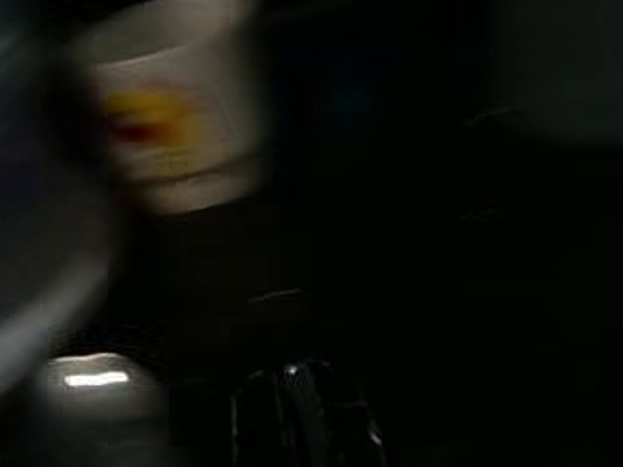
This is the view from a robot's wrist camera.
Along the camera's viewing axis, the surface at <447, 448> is 22.7 cm out.
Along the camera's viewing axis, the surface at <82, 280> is 30.4 cm out.
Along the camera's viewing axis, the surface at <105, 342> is 29.8 cm out.
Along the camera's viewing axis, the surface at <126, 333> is 30.0 cm out.
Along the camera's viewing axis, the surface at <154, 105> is 32.1 cm out.
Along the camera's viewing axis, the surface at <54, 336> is 28.5 cm out.
